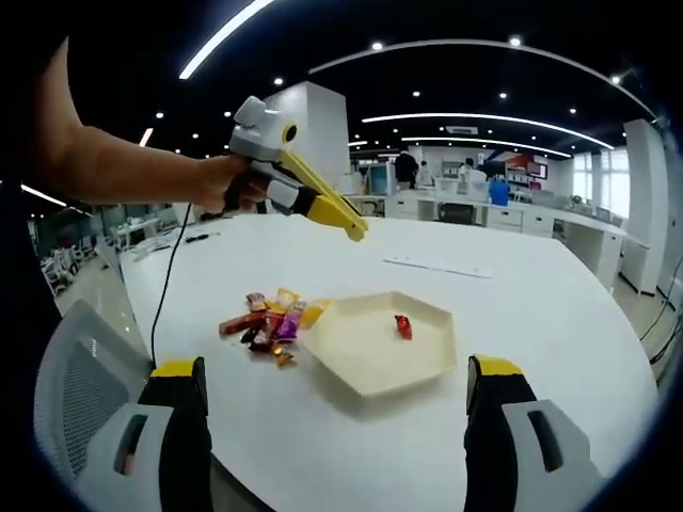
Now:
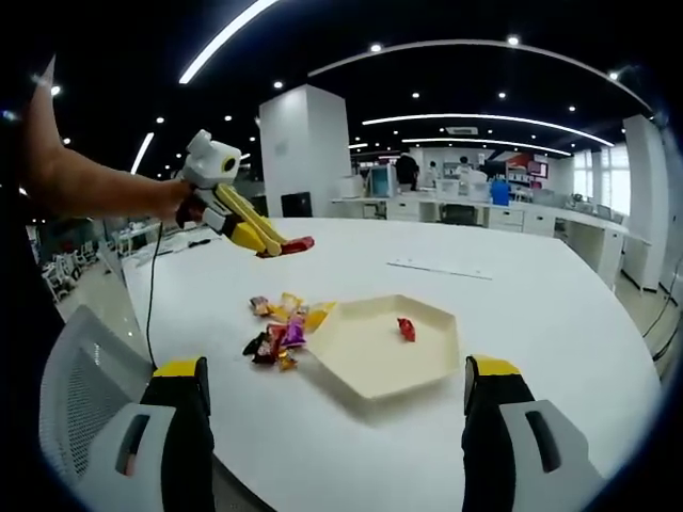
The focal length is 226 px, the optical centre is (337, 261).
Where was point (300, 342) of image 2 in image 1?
[296, 338]
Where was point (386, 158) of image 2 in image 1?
[386, 156]
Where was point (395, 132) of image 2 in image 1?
[395, 131]
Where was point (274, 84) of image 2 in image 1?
[274, 81]
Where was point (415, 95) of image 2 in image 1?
[416, 94]
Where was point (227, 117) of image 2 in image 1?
[227, 113]
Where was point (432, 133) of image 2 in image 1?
[432, 132]
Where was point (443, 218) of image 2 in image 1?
[441, 216]
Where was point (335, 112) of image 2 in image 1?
[335, 109]
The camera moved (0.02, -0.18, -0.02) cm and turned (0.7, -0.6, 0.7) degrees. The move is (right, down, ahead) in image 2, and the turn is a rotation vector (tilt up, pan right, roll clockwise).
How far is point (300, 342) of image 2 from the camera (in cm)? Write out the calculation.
Match in image 1: (296, 338)
Lens distortion: small
Without the rotation = (296, 338) rotated by (-0.7, 0.6, -0.7) degrees = (299, 341)
Parallax in x = 299 - 300 = -1 px, too small to triangulate
Estimated depth: about 31.7 cm
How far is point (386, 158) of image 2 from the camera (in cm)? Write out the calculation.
Match in image 1: (386, 156)
Lens distortion: too large to triangulate
Estimated depth: about 557.0 cm
